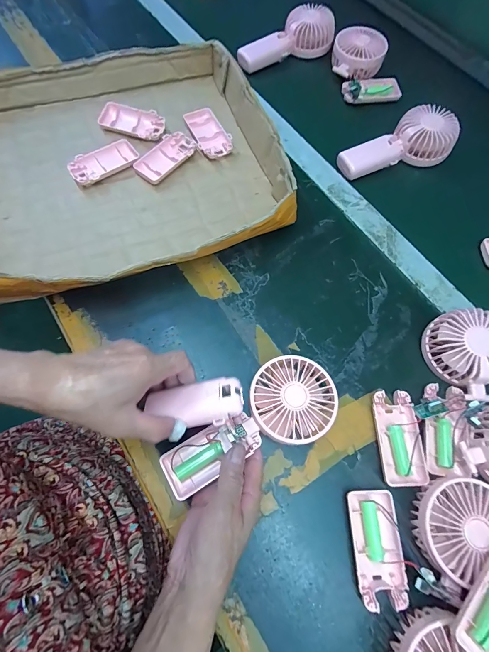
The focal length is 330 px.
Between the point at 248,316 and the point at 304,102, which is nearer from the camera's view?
the point at 248,316

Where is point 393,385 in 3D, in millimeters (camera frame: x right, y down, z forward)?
(171, 69, 376)

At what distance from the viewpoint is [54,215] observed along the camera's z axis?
0.444 metres

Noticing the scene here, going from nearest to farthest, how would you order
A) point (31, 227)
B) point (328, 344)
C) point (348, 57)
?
1. point (328, 344)
2. point (31, 227)
3. point (348, 57)

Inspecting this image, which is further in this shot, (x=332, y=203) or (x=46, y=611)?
(x=332, y=203)

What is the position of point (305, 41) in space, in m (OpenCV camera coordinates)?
(0.110, -0.510, 0.587)

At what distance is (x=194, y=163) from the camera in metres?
0.490

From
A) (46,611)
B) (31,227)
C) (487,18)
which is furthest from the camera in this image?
(487,18)

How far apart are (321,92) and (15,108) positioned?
1.658ft

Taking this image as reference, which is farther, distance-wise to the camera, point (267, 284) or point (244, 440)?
point (267, 284)

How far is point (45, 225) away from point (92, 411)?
312 mm

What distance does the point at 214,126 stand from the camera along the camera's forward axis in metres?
0.509

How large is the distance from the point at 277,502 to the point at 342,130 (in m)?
0.602

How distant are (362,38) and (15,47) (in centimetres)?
63.8

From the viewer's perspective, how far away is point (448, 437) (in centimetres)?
34.4

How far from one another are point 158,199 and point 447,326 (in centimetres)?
40.7

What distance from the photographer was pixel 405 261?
434 mm

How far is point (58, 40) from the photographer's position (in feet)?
2.066

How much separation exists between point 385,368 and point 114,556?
33.9cm

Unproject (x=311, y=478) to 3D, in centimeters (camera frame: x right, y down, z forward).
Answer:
(6.8, 15.6, 33.4)

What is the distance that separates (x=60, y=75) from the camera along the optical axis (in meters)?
0.500

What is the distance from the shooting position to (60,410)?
0.243 metres

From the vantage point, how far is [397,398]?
0.362 m
